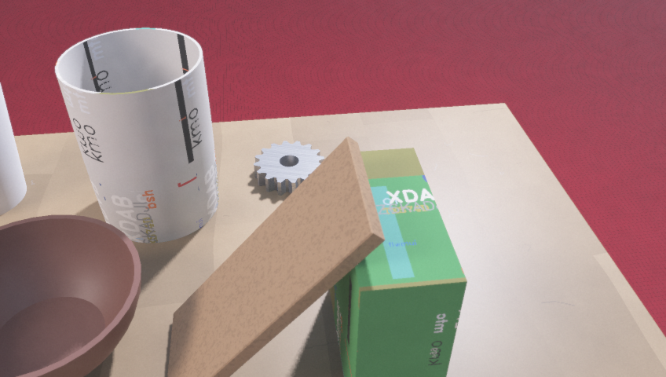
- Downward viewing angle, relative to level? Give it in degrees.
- 39°.
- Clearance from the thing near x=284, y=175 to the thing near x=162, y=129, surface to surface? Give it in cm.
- 2.6 centimeters.
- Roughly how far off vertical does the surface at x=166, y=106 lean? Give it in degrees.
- 0°.
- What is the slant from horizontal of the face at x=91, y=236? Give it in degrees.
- 74°.
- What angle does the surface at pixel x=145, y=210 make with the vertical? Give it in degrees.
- 2°.
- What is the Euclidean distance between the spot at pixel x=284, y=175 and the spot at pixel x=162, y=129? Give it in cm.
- 10.0 centimeters.
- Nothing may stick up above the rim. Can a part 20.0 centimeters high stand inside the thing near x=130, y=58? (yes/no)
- No.
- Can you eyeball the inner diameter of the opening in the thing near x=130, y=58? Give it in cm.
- 7.2 centimeters.
